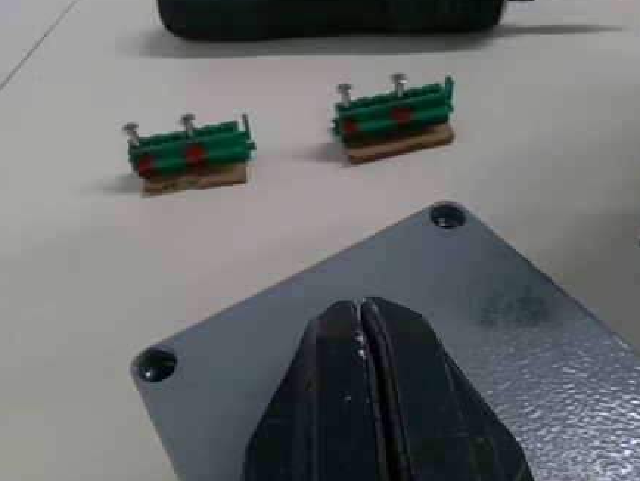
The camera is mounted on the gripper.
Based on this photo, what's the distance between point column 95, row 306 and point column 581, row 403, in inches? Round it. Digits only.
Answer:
6
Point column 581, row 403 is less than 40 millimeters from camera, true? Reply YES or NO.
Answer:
NO
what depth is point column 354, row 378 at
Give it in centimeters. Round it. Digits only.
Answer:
7
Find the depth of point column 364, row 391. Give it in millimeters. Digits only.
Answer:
70
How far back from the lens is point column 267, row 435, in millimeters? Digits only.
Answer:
66
